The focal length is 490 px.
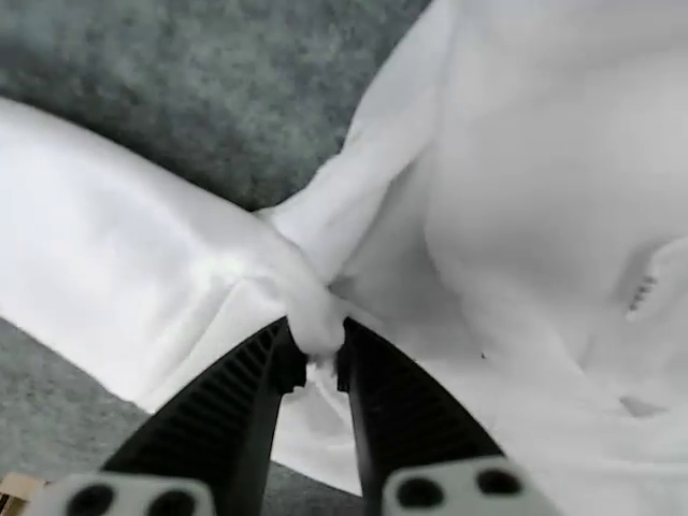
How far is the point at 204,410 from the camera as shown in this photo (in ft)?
0.307

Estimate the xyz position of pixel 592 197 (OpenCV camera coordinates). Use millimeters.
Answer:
(53, -11, 99)

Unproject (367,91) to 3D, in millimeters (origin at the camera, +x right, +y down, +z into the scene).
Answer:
(7, -30, 91)

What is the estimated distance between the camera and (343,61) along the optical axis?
0.085 metres

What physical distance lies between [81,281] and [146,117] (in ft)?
0.183

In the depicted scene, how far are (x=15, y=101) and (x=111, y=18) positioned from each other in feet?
0.098

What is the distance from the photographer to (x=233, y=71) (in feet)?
0.289

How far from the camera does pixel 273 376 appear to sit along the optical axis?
110mm

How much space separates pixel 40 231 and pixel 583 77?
0.400ft

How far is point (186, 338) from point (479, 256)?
82mm

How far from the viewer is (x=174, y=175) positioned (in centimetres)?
10.6

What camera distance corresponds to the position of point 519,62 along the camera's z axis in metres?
0.085

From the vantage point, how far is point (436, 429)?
0.289 feet

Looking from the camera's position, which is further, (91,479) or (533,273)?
(533,273)

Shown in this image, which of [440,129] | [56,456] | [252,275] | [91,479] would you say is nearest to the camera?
[91,479]

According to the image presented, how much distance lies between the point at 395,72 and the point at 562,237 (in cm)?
5.1

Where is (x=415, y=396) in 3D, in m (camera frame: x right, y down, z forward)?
(0.017, 0.029, 0.097)

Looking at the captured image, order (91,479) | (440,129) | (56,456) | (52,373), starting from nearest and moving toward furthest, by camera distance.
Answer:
(91,479) → (440,129) → (52,373) → (56,456)

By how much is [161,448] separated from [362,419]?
36mm

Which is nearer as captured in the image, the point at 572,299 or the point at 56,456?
the point at 572,299

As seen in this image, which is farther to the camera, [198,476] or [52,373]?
[52,373]

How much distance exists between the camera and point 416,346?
13.2cm

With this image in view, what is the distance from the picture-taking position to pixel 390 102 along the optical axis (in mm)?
90
